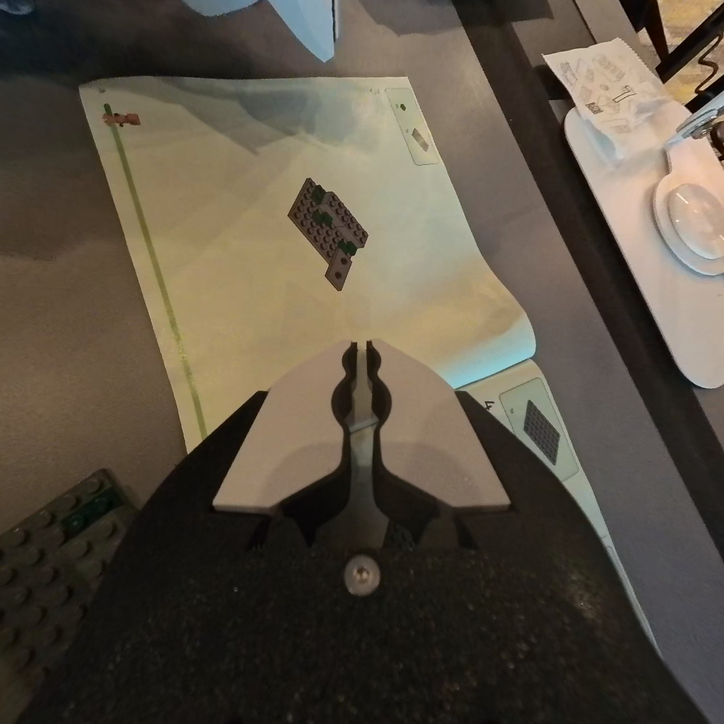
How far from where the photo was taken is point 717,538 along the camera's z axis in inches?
7.33

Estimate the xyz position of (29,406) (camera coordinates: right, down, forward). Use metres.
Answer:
(-0.124, 0.016, 0.113)

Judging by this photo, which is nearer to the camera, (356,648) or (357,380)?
(356,648)

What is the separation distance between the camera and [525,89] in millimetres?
225

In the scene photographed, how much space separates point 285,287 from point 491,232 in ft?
0.43

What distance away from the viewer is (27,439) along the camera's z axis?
111mm

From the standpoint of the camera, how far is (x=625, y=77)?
0.24 metres

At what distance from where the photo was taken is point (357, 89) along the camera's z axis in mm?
183

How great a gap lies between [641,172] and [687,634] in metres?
0.30

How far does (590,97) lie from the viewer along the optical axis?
0.23 m

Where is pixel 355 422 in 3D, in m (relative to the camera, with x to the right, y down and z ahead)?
(-0.003, 0.028, 0.143)

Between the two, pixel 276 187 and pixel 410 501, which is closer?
pixel 410 501

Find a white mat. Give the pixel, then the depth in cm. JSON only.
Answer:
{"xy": [626, 254], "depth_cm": 21.2}

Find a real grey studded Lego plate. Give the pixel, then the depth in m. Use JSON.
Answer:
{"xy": [51, 580], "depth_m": 0.103}

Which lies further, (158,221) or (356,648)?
(158,221)

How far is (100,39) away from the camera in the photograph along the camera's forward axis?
14.8 cm

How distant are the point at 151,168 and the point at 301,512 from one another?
0.551 feet

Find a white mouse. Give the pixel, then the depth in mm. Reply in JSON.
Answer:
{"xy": [697, 223], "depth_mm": 228}

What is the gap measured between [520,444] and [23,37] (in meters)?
0.27

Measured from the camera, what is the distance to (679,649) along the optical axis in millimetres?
163

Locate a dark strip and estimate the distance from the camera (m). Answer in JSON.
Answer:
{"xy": [587, 274], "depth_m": 0.203}
